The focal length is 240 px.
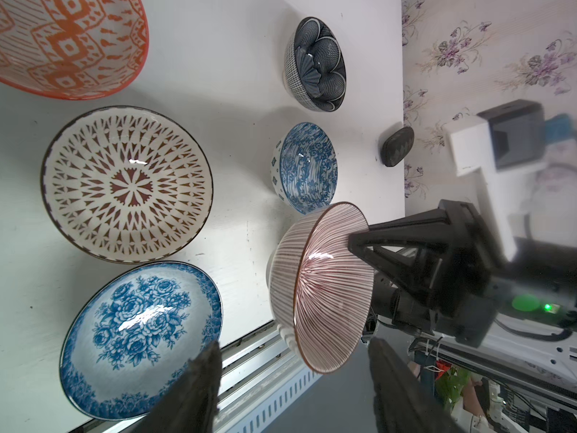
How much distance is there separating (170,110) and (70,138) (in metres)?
0.108

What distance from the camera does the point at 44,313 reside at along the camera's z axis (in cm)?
20.4

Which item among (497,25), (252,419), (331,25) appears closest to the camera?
(252,419)

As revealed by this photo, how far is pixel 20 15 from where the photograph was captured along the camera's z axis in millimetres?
182

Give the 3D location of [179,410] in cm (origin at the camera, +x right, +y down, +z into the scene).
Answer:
(-2.9, 4.9, 6.7)

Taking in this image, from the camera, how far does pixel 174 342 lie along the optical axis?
25.5 cm

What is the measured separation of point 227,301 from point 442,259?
0.249 m

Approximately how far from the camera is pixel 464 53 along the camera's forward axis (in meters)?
0.636

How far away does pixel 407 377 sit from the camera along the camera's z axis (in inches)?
2.83

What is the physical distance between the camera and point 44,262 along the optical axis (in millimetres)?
202

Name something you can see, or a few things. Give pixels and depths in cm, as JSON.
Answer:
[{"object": "striped bowl", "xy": [324, 289], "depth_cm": 21.9}]

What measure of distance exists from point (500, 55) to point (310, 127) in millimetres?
631

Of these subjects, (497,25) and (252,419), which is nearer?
(252,419)

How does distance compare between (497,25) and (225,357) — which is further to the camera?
(497,25)

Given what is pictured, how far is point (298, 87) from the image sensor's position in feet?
1.033

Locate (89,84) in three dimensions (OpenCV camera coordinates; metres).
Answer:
(-0.157, -0.097, 0.197)

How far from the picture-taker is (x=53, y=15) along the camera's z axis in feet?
0.634

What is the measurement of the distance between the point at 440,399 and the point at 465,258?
2.987 ft
